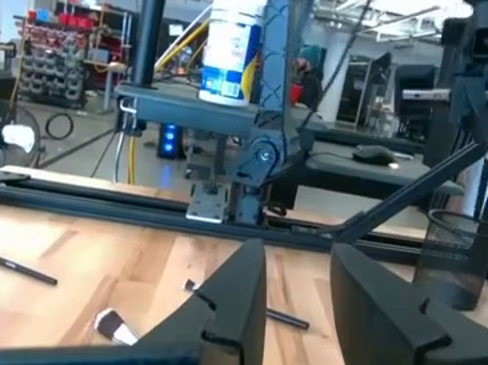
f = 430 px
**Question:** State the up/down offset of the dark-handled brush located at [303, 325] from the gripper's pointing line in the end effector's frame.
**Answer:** Down: 8 inches

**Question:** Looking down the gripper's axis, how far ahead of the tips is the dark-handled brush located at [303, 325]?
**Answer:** About 10 inches

